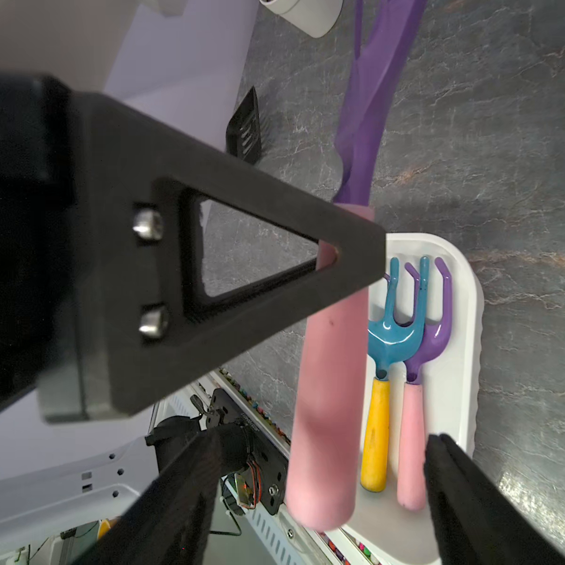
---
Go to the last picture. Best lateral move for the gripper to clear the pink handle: left.
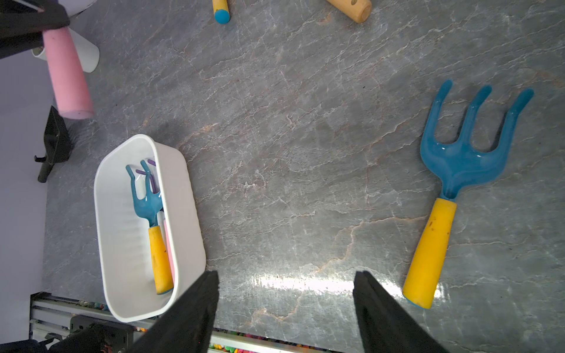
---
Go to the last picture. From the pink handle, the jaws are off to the right as seen in the photo.
